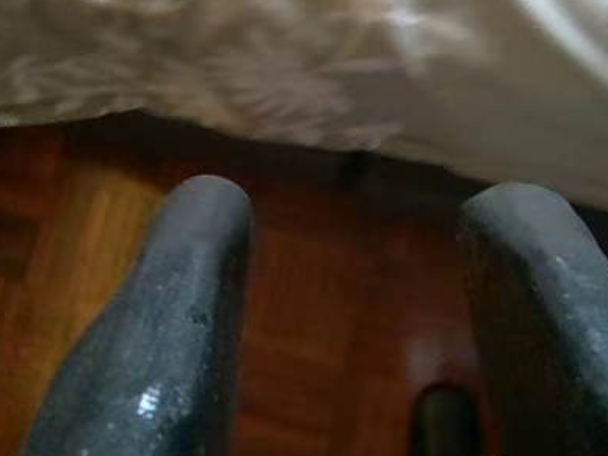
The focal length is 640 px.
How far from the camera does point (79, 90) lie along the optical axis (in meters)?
0.397

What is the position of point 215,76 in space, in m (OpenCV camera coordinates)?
(-0.048, -0.083, 0.341)

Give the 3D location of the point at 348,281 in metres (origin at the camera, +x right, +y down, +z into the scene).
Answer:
(0.051, 0.059, 0.718)

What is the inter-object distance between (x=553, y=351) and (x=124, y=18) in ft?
0.986

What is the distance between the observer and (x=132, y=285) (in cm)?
7.0

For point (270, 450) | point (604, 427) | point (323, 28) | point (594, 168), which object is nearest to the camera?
point (604, 427)

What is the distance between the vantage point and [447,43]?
0.297m

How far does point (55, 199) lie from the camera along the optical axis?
77.2cm

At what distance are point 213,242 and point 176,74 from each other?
0.287 meters

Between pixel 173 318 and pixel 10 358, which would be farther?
pixel 10 358

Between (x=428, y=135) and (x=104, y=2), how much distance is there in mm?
186

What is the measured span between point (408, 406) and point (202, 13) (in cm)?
52.5

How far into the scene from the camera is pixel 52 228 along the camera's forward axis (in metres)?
0.769

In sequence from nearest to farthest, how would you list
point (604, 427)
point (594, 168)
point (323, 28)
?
point (604, 427) → point (323, 28) → point (594, 168)

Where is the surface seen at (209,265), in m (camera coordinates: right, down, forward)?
(-0.011, 0.004, 0.074)

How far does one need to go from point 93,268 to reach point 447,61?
569mm

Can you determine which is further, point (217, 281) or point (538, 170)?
point (538, 170)

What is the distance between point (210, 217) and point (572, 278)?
0.045m

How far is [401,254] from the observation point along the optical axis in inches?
28.06

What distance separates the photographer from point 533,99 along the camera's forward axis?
0.306 m

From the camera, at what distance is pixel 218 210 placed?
88mm

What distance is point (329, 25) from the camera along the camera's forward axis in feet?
0.991

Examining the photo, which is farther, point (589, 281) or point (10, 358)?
point (10, 358)
